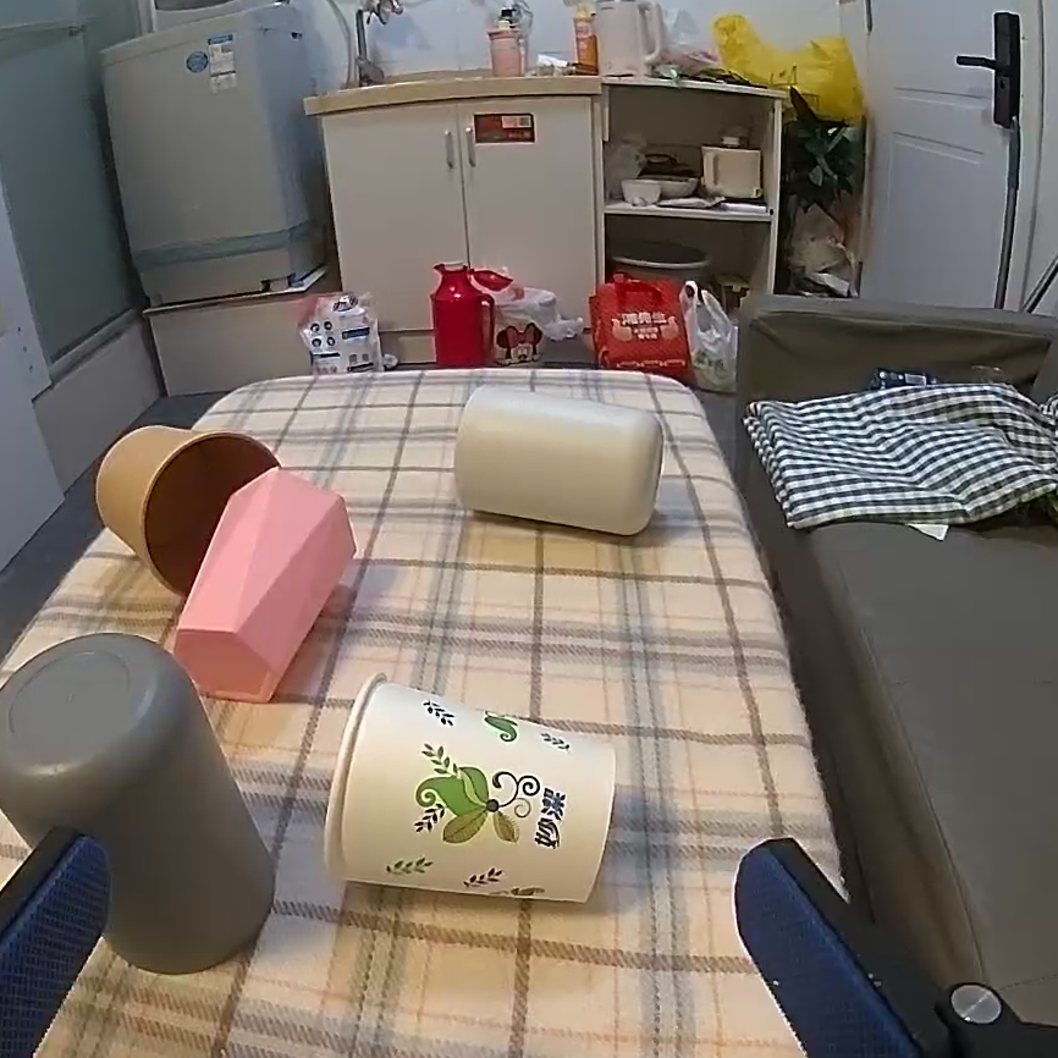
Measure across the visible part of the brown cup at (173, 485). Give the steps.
Real span: about 7.1 cm
Opposite edges: (130, 548), (212, 431)
Apparent span = sqrt((212 - 130)^2 + (548 - 431)^2) = 143 px
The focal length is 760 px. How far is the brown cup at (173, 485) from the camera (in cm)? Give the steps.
Distance = focal length * real span / apparent span = 760 * 7.1 / 143 = 37.7 cm
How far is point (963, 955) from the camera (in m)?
0.38
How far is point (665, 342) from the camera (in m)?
1.71
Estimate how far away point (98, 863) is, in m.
0.10
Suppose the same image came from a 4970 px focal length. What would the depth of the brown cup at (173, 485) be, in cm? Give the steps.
Distance = focal length * real span / apparent span = 4970 * 7.1 / 143 = 246.8 cm
